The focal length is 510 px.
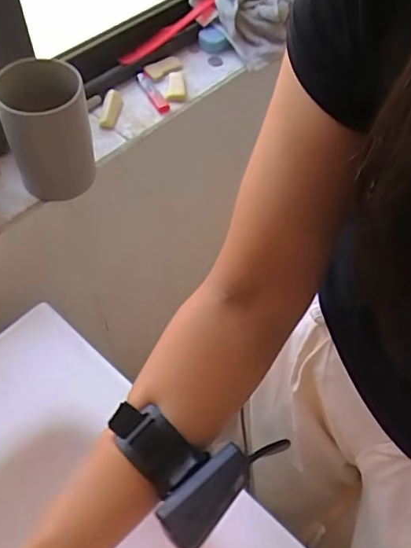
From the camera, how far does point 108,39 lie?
833 mm

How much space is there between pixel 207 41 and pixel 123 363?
0.630 m

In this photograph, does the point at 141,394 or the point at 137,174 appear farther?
the point at 137,174

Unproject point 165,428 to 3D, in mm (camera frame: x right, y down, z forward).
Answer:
(-27, 105, 350)

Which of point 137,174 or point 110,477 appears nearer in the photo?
point 110,477

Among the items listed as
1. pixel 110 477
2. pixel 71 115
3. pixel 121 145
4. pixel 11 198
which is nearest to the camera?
pixel 110 477

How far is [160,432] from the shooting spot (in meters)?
0.347

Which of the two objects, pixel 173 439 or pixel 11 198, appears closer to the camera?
pixel 173 439

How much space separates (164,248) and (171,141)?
0.814ft

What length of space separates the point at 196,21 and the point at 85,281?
496 mm

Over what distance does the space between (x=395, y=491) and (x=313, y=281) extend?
226mm

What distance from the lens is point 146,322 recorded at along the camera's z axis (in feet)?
3.464

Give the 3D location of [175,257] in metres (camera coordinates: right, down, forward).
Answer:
(-0.061, -0.034, 1.047)

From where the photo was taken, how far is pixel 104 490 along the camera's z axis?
1.129ft

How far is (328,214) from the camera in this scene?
0.344 m

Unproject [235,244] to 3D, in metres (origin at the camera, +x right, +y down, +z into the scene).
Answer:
(0.021, -0.020, 0.353)

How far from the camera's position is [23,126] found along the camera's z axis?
560 millimetres

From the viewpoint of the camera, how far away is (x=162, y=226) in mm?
971

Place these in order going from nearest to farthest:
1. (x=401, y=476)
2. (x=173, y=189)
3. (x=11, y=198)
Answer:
1. (x=401, y=476)
2. (x=11, y=198)
3. (x=173, y=189)

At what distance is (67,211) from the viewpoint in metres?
0.775

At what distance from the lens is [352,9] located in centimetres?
22.8

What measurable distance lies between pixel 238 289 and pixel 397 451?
21.0 centimetres

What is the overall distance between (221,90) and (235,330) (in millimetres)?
596
